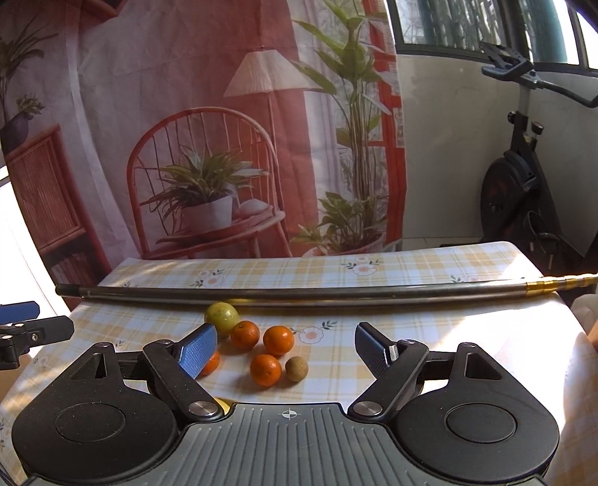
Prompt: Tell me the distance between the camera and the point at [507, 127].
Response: about 950 millimetres

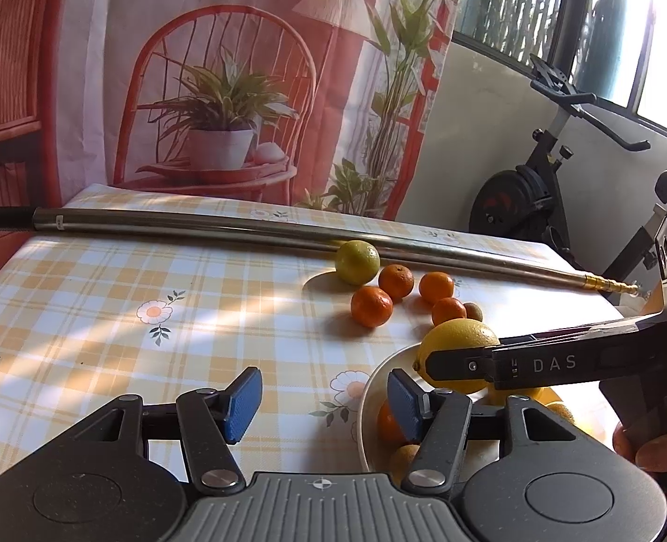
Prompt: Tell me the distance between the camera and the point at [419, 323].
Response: about 340 millimetres

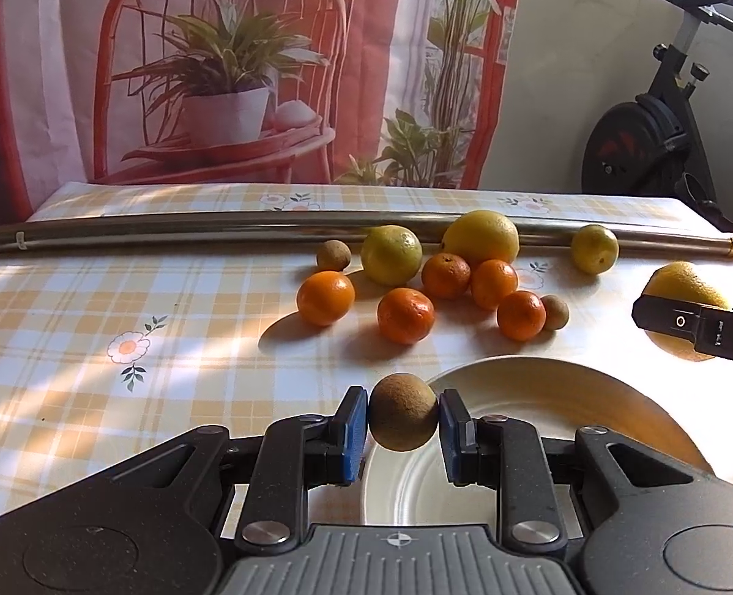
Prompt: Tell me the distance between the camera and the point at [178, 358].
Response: about 280 millimetres

